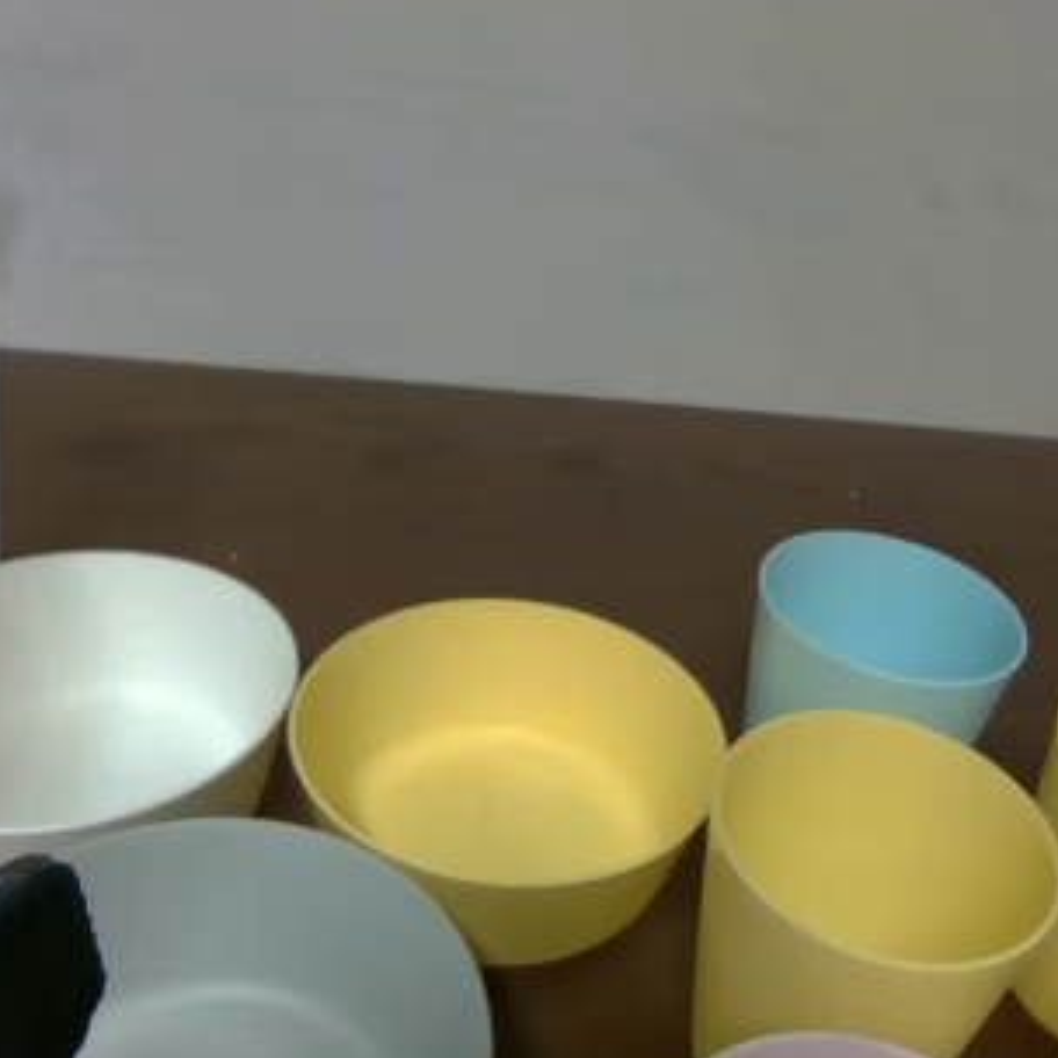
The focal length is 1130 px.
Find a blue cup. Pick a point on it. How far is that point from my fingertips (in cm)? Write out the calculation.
Where the fingertips would meet: pixel (613, 967), depth ≈ 9.5 cm
Blue cup: pixel (892, 631), depth ≈ 35.3 cm
Ahead = object depth - fingertip depth = 35.3 - 9.5 = 25.8 cm
Right of the fingertips ≈ 8.7 cm
Down from the fingertips ≈ -1.0 cm
Straight-line distance = √(ahead² + right² + down²) = √(25.8² + 8.7² + (-1.0)²) = 27.2 cm
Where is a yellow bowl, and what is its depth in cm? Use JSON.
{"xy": [506, 736], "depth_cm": 36.7}
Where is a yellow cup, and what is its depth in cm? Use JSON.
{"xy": [885, 875], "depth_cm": 28.3}
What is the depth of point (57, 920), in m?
0.092
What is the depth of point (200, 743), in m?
0.343
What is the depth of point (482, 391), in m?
0.607
